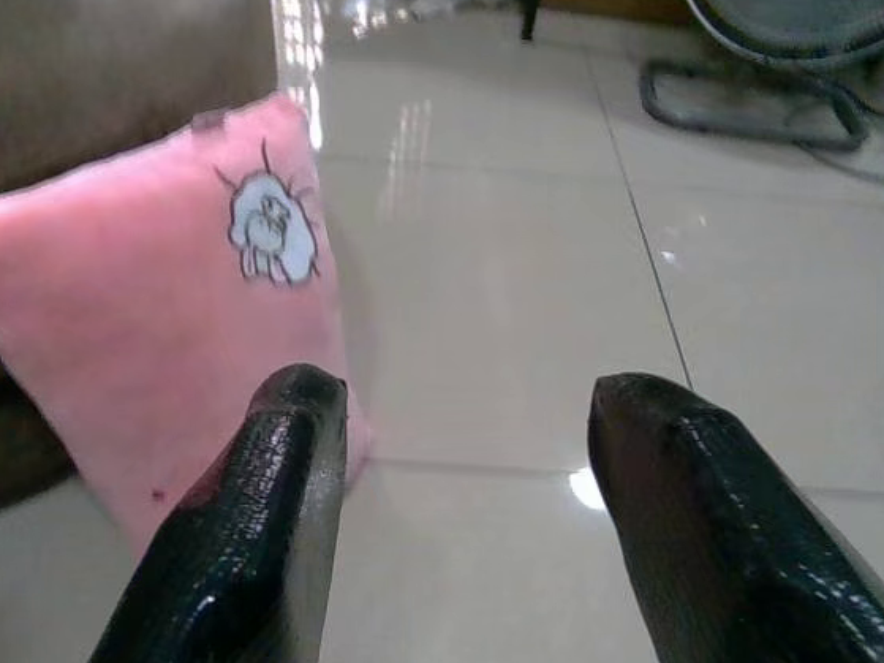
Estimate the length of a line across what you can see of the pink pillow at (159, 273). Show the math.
Actual size ≈ 24.7 cm
Opposite edges: (22, 384), (311, 153)
Size in pixels = √((311 − 22)² + (384 − 153)²) = 370 px
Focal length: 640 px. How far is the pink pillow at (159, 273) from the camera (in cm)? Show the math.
Distance = focal length × actual size ÷ size in pixels = 640 × 24.7 ÷ 370 = 42.7 cm
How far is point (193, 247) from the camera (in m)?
0.404
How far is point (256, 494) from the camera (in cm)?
6.3
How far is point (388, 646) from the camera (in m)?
0.549
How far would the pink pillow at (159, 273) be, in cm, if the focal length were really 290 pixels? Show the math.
Distance = focal length × actual size ÷ size in pixels = 290 × 24.7 ÷ 370 = 19.4 cm
